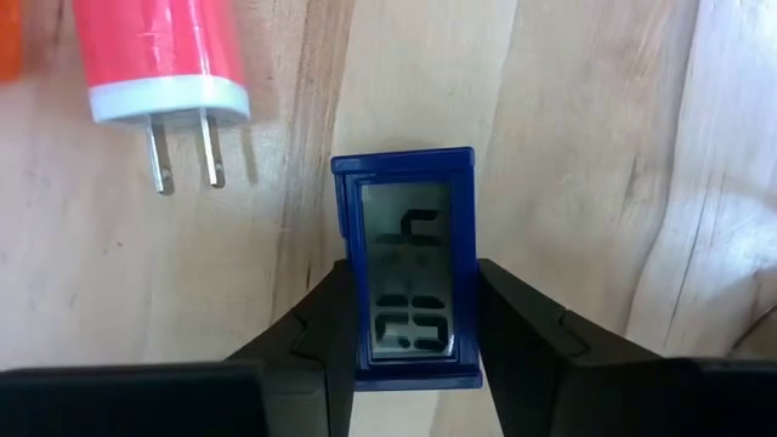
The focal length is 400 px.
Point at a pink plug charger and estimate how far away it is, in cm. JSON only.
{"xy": [159, 61], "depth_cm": 8.5}
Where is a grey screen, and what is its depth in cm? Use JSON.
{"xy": [410, 262], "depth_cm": 10.4}
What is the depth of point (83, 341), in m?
0.125
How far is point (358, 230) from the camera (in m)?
0.102
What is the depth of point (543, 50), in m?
0.119
